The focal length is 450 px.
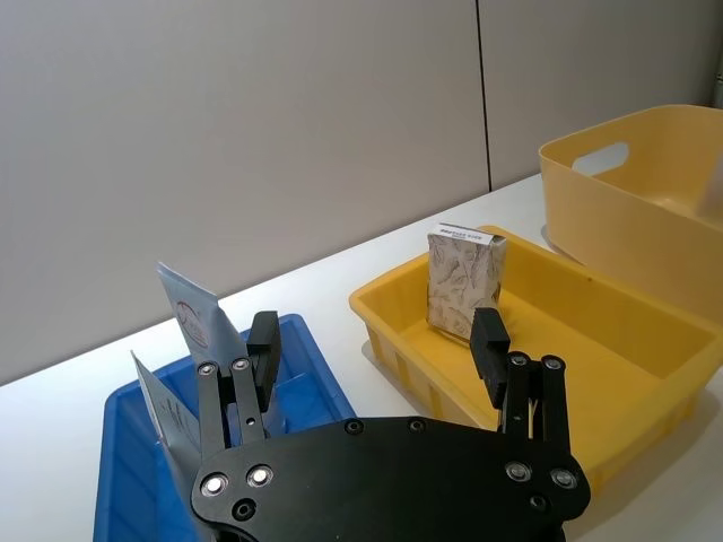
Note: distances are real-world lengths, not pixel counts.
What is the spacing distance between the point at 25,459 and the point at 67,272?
0.185 metres

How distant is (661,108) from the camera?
0.528 m

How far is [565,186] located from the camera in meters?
0.460

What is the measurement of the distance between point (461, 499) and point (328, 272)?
507 millimetres

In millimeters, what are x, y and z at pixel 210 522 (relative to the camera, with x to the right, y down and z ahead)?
(-35, 58, 103)

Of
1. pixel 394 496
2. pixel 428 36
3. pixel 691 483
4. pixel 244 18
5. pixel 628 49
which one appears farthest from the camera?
pixel 628 49

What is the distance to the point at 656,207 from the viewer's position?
366 millimetres

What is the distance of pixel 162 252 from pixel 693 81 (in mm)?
909

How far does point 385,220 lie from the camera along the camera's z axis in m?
0.652

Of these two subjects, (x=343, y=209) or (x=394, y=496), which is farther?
(x=343, y=209)

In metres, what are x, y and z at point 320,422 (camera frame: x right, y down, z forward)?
(-0.035, 0.134, 0.394)

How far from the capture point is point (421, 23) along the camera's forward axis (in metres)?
0.536

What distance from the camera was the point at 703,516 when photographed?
0.288 metres

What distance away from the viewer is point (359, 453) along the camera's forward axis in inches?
4.60

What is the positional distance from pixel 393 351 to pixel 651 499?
0.211m

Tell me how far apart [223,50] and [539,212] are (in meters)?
0.469

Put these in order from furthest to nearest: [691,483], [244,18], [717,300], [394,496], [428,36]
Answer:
[428,36] → [244,18] → [717,300] → [691,483] → [394,496]

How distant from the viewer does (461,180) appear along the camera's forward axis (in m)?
0.687

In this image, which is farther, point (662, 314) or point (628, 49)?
point (628, 49)

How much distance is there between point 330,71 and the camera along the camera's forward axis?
0.518 meters

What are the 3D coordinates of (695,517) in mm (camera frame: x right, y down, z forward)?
(219, 160, 288)

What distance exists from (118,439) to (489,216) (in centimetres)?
54.2

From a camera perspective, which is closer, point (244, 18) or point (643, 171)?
point (244, 18)
